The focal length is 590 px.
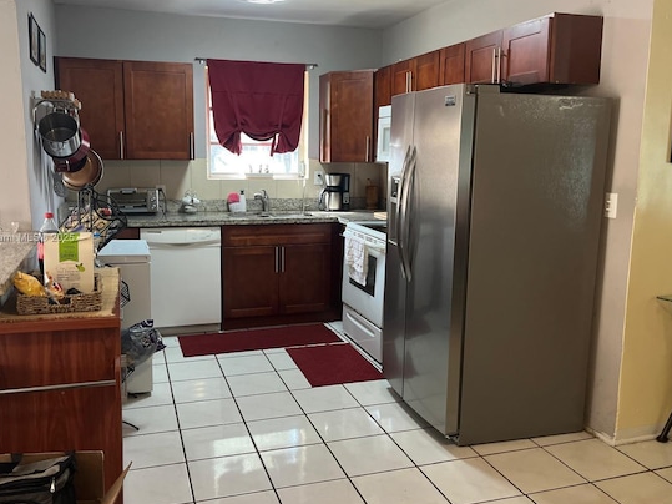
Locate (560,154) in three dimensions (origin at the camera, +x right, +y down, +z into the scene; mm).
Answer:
(1057, -463, 2822)

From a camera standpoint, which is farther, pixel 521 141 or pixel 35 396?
pixel 521 141

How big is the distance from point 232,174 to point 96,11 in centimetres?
166

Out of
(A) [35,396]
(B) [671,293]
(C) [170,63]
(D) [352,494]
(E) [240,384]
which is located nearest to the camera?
(A) [35,396]

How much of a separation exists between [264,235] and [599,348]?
2.49m

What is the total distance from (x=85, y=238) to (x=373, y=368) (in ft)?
7.82

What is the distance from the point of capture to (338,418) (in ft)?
10.5

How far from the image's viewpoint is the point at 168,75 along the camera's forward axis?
4456 millimetres

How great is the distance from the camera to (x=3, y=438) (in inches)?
72.8

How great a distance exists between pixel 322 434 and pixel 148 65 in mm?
3025

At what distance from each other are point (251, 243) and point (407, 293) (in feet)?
5.53

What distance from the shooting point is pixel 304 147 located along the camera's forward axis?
5.29 metres

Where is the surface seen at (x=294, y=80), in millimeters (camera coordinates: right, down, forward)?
(-355, -1473, 5039)

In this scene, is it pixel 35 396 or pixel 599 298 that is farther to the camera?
pixel 599 298

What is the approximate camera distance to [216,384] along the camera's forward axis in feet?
11.8

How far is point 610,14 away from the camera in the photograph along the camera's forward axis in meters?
2.87

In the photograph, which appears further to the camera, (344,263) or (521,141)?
(344,263)

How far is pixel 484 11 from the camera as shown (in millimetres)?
3866

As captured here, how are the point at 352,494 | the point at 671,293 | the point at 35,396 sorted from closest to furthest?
the point at 35,396 → the point at 352,494 → the point at 671,293

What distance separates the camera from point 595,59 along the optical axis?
9.52 feet

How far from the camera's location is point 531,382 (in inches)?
118

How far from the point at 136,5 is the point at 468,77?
103 inches

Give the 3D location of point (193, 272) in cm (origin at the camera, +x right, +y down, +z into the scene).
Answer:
(-107, 15, 440)
